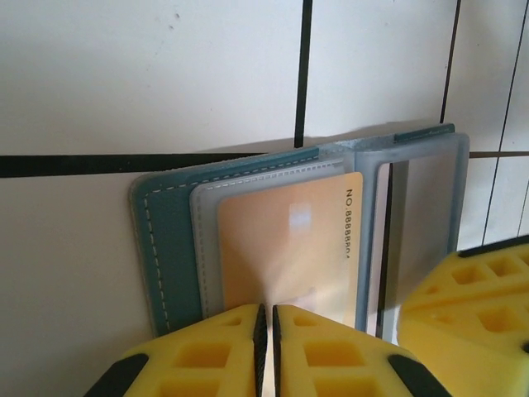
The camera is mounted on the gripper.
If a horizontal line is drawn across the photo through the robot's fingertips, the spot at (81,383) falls below it.
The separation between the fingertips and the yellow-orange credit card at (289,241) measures 0.023 m.
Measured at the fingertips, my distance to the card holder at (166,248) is 0.037 m.
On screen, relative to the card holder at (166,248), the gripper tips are lower.
